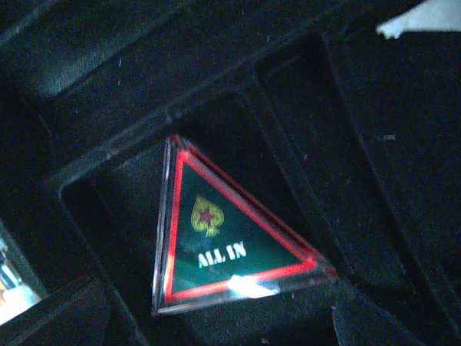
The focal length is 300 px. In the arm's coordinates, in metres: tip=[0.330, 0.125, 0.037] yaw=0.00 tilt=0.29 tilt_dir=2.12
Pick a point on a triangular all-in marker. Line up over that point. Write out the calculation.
Triangular all-in marker: at (225, 251)
Where the gripper would land: (225, 268)
Gap right in the picture ≈ 0.000 m
Gap up in the picture ≈ 0.007 m
Picture right, in the arm's axes = (cos(yaw), sin(yaw)) = (cos(0.00), sin(0.00)) = (1.000, 0.000)
Picture up, in the arm's axes = (-sin(yaw), cos(yaw)) = (0.000, 1.000)
Move = gap right * picture right + gap up * picture up = 0.000 * (1.000, 0.000) + 0.007 * (0.000, 1.000) = (0.000, 0.007) m
Target = tip + move = (0.330, 0.125) + (0.000, 0.007) = (0.330, 0.132) m
Distance to move = sqrt(0.000^2 + 0.007^2) = 0.007 m
Lined up already (within 0.02 m)? 0.007 < 0.02, so yes
